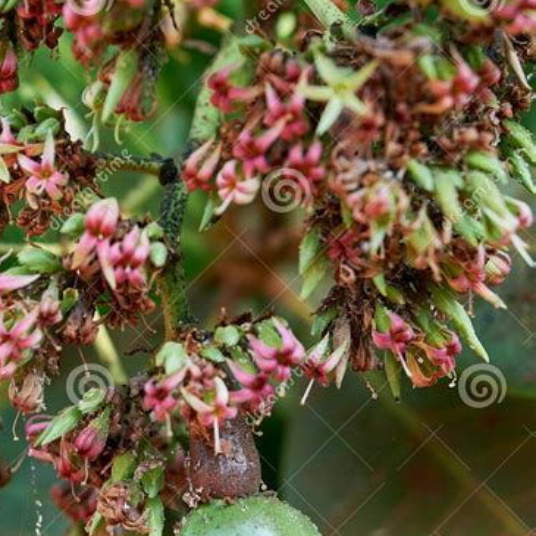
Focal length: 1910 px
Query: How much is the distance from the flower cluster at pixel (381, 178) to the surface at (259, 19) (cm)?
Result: Around 3.5 cm.
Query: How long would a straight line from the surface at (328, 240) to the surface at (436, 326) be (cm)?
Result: Around 2.7 cm.
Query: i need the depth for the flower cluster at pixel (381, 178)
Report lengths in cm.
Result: Around 28.7 cm.
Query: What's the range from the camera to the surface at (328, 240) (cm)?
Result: Around 30.4 cm.
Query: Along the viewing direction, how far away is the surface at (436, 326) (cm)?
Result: Around 31.7 cm.
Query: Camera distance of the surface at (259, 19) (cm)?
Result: Around 30.3 cm.
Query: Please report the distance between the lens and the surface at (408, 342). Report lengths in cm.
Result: Around 31.5 cm.
